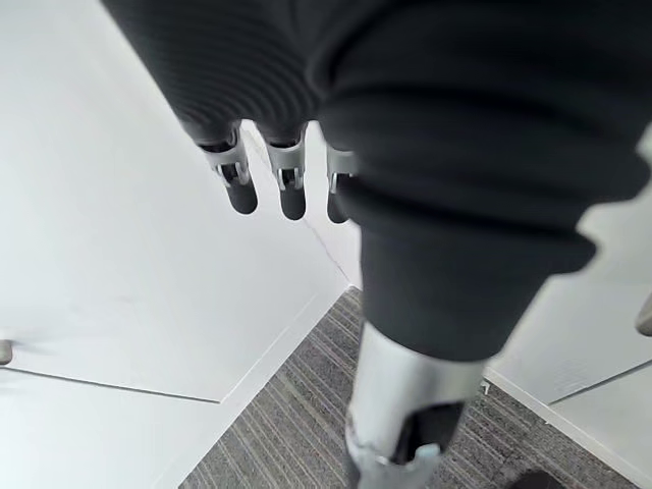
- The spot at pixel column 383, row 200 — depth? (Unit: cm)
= 6.0
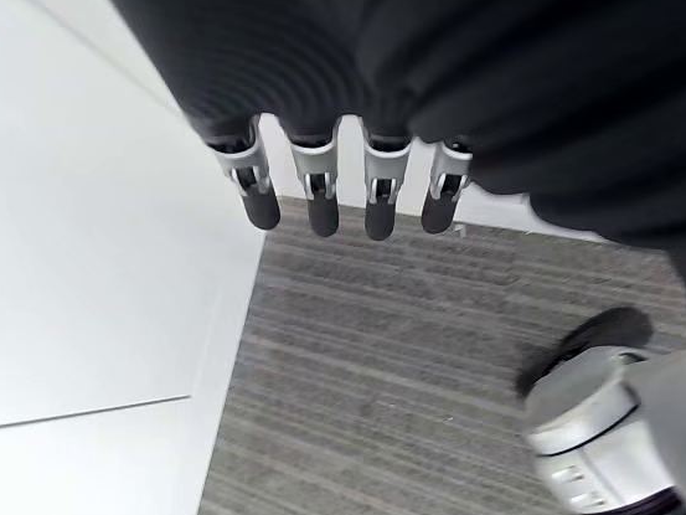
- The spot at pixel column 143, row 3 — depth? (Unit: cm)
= 6.7
